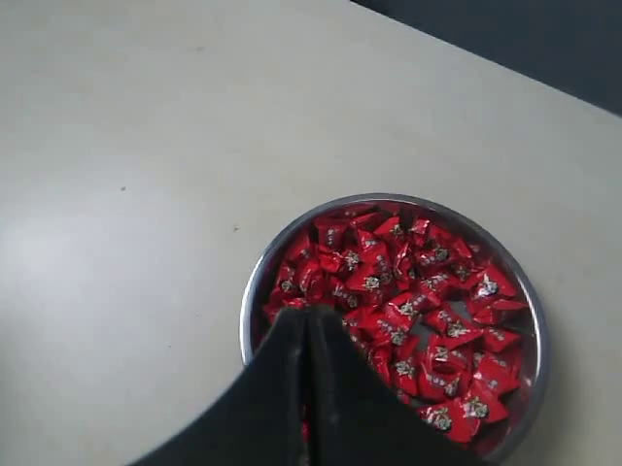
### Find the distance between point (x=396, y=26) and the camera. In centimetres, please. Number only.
62.4

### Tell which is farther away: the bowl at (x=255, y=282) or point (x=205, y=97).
point (x=205, y=97)

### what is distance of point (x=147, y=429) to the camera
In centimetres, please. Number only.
36.5

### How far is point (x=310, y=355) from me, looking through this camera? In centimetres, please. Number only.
9.5

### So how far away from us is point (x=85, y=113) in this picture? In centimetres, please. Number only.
54.9

